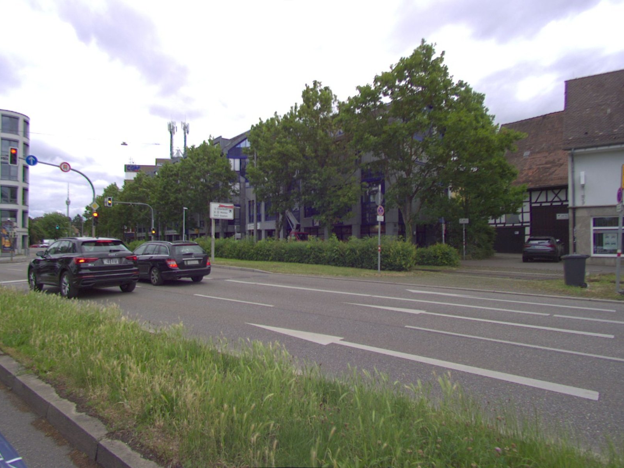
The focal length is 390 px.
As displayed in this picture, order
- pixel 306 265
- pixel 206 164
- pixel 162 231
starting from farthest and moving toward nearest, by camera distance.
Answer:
pixel 162 231 → pixel 206 164 → pixel 306 265

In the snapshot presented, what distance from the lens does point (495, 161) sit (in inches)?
817

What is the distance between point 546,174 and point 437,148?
21.0 m

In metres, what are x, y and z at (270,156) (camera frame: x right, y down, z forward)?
(-3.87, -6.85, 35.33)

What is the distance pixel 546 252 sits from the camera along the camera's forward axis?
78.0 ft

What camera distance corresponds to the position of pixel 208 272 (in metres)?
13.0

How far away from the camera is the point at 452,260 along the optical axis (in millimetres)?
22550

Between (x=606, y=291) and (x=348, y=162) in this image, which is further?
(x=348, y=162)

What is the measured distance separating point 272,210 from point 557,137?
28700 millimetres

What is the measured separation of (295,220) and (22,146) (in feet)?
156

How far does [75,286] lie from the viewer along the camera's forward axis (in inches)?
374

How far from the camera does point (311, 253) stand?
23195 millimetres

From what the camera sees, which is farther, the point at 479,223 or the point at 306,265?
the point at 479,223

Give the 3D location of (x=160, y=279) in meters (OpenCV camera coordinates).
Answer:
(-4.93, 1.42, 12.40)

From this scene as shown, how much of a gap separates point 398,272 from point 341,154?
52.5 ft

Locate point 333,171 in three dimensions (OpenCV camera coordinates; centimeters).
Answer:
(158, -468, 2983)

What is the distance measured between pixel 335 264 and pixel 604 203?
1475 centimetres

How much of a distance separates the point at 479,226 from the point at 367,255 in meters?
12.5

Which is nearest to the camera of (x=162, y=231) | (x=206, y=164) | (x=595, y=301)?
(x=595, y=301)

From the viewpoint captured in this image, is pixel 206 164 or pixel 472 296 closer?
pixel 472 296

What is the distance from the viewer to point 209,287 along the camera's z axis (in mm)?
12325

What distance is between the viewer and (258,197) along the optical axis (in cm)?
4077

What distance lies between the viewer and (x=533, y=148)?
4000 centimetres
